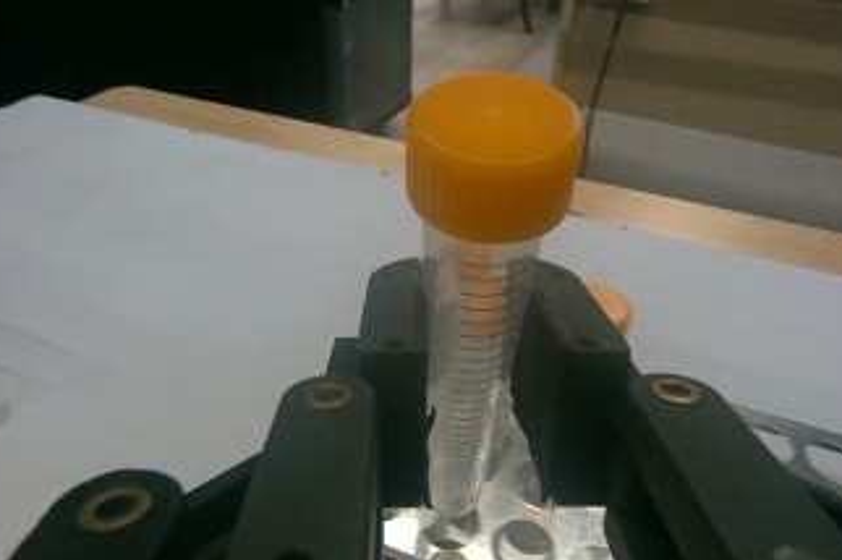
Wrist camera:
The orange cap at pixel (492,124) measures 1.9 cm across.
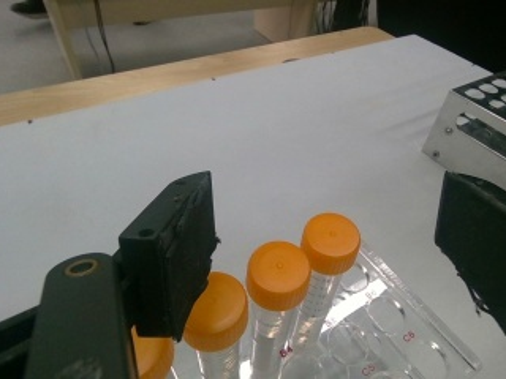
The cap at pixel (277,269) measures 1.9 cm across.
